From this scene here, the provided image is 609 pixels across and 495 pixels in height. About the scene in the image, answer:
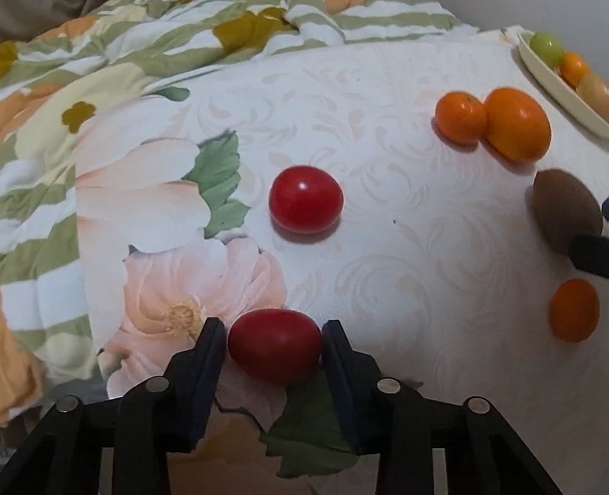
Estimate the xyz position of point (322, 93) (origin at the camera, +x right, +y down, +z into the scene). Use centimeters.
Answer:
(1.4, -10.5, 19.3)

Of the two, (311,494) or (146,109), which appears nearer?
(311,494)

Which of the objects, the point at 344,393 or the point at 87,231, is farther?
the point at 87,231

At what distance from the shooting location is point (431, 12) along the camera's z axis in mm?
662

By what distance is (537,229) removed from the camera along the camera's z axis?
0.161 m

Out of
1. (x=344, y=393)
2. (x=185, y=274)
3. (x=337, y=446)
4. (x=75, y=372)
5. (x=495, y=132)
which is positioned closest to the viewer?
(x=344, y=393)

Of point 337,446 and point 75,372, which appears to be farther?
point 75,372

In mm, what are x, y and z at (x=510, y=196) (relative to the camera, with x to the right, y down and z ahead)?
(137, -33, 169)

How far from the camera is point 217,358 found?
3.87 inches

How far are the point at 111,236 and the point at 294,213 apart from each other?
3.75 inches

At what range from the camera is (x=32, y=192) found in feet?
1.173

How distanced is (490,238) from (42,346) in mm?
486

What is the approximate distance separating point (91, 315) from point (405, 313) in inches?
5.73

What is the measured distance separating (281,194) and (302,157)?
1.89 inches

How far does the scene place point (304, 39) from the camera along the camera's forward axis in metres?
0.419

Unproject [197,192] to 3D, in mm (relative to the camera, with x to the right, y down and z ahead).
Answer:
(-55, -29, 152)

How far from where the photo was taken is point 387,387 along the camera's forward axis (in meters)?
0.077

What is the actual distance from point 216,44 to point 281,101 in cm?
44.3

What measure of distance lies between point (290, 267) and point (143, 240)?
7.4 centimetres

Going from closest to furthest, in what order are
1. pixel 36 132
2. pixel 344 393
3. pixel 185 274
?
pixel 344 393, pixel 185 274, pixel 36 132

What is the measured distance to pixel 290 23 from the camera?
492 millimetres

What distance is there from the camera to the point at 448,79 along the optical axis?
21.9 cm

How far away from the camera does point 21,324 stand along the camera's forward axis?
0.894 feet
